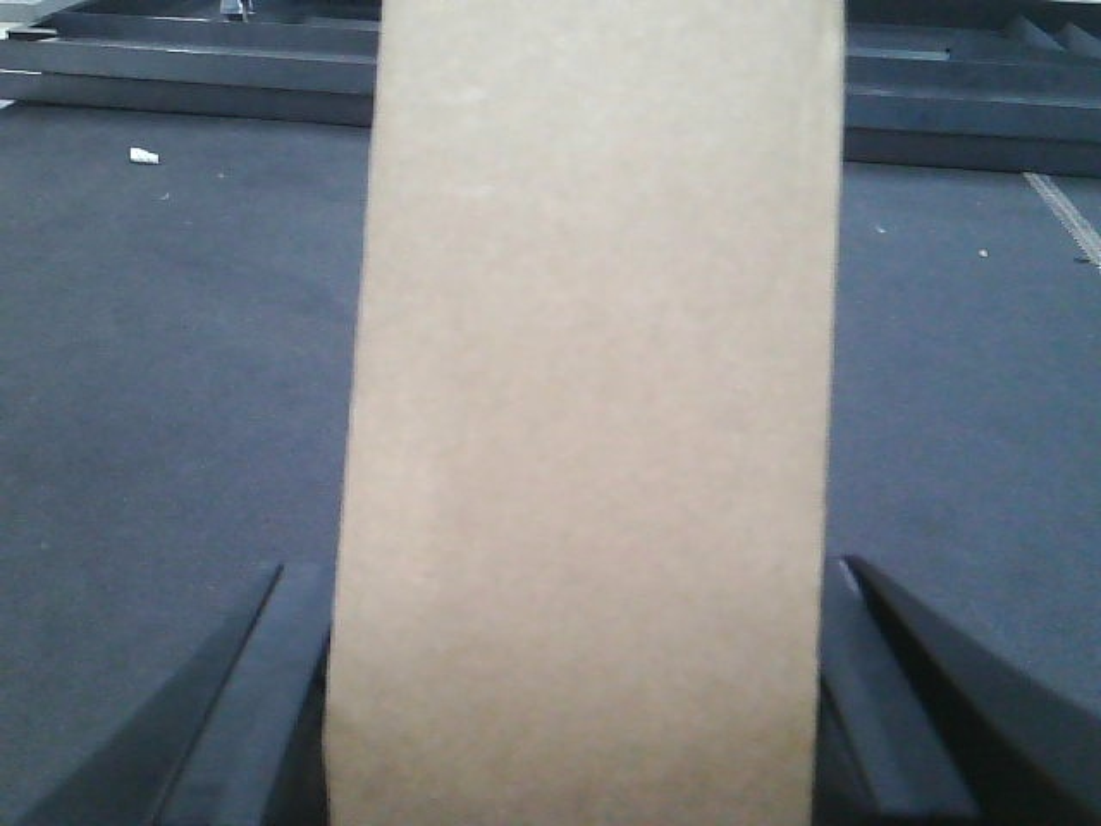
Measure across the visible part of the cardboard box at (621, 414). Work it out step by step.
Real size ≈ 4.8 cm
Edges: (351, 402), (827, 424)
Apparent size = √((827 − 351)² + (424 − 402)²) = 477 px
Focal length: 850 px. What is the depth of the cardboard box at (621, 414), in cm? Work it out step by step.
Distance = focal length × real size / apparent size = 850 × 4.8 / 477 = 8.6 cm
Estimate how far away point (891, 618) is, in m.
0.092
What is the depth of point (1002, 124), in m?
0.953
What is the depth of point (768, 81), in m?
0.087
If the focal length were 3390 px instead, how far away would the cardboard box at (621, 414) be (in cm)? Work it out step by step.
Distance = focal length × real size / apparent size = 3390 × 4.8 / 477 = 34.1 cm
